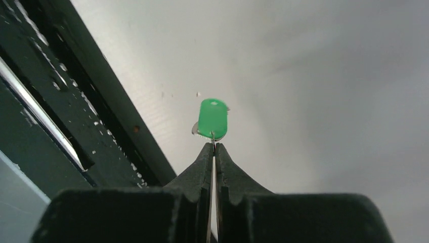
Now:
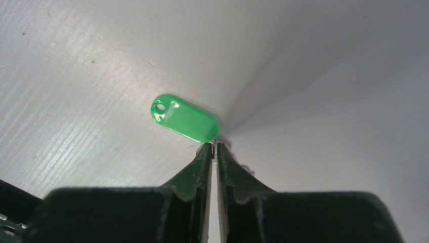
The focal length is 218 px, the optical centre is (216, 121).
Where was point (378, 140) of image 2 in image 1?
[351, 105]
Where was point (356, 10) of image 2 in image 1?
[366, 14]
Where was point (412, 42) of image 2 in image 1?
[384, 45]
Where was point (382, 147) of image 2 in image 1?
[352, 111]
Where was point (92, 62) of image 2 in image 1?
out of view
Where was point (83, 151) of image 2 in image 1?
[171, 34]
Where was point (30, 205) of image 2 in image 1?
[93, 66]
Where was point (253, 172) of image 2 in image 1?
[273, 100]
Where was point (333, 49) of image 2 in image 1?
[348, 31]
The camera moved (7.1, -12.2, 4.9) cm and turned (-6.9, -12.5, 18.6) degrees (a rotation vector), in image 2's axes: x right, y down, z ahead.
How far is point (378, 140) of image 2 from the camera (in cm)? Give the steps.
In image 1: (351, 105)
Lens distortion: small
With the camera's turn undone = (351, 105) rotated by (6.9, 12.5, -18.6) degrees = (413, 12)
Parallax in y = 12 - 140 = -128 px
Pixels from centre = 12 - 121 = -109 px
Depth = (focal length * move down - pixels from centre * move ahead) / parallax = (218 * (-12.2) - (-109) * 4.9) / (-128) = (-2659.6 - (-534.1)) / (-128) = -2125.5 / (-128) = 16.6 cm
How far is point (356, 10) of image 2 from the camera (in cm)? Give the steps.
In image 1: (366, 14)
Lens distortion: small
With the camera's turn undone = (366, 14) rotated by (6.9, 12.5, -18.6) degrees = (405, -112)
Parallax in y = -112 - 10 = -122 px
Pixels from centre = -112 - 121 = -233 px
Depth = (focal length * move down - pixels from centre * move ahead) / parallax = (218 * (-12.2) - (-233) * 4.9) / (-122) = (-2659.6 - (-1141.7)) / (-122) = -1517.9 / (-122) = 12.4 cm
